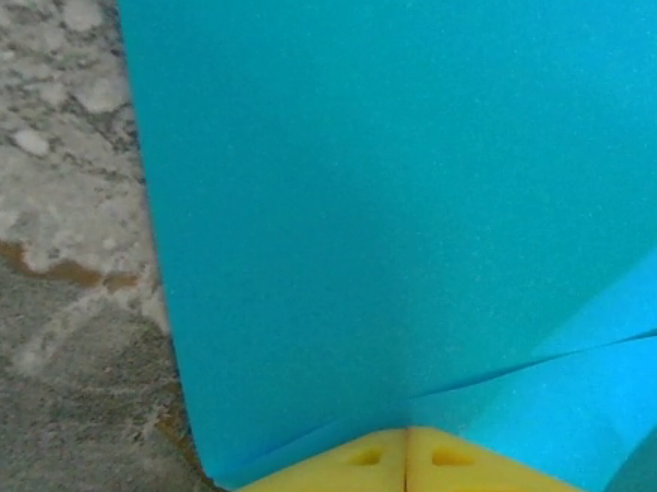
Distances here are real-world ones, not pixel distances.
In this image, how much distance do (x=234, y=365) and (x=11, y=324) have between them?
0.084 ft

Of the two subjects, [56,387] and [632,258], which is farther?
[632,258]

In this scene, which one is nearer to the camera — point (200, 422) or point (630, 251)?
point (200, 422)

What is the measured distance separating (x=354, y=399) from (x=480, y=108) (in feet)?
0.150

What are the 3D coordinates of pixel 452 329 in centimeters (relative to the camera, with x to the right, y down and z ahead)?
(1.9, 1.3, 9.0)

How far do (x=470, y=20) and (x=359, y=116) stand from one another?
0.021m

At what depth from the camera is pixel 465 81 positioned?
0.261ft

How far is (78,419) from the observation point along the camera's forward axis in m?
0.071

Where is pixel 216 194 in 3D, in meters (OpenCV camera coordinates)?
(-0.013, -0.006, 0.070)

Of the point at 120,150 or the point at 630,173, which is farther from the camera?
the point at 630,173

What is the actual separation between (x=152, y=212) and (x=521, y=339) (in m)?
0.062

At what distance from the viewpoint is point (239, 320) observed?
2.99 inches

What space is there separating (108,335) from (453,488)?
4.4 cm

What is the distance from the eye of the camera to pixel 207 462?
0.080m

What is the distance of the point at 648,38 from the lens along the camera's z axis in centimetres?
9.0

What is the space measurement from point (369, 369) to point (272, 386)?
15 millimetres

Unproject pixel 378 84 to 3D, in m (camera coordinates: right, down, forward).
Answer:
(0.006, -0.021, 0.075)

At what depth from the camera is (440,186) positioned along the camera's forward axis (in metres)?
0.082

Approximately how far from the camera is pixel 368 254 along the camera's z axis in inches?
3.18

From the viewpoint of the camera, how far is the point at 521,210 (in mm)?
89

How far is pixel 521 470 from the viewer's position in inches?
2.85
